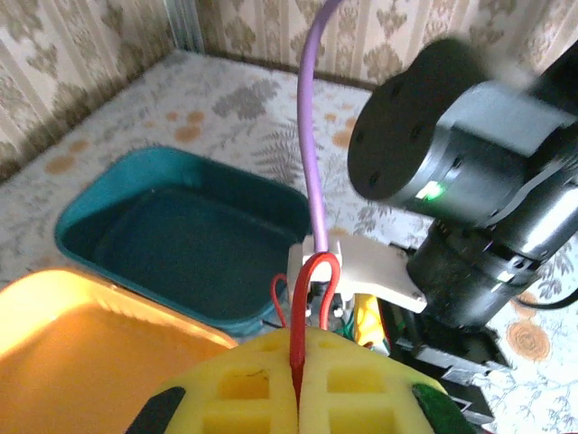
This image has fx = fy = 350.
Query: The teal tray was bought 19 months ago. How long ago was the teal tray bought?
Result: It was bought 19 months ago.
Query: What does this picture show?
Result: A robot's yellow gripper fingers are in the foreground with a red cable between them, near a teal tray, an orange tray and a black robot arm on a patterned surface.
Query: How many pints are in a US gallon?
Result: There are 8 pints in a US gallon.
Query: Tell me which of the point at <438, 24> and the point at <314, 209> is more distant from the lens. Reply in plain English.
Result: Looks like the point at <438, 24>.
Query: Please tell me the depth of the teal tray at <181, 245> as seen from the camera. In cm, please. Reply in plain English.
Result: Estimated at 40.2 centimeters.
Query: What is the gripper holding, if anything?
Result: A red cable.
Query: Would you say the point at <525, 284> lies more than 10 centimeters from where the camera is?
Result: yes
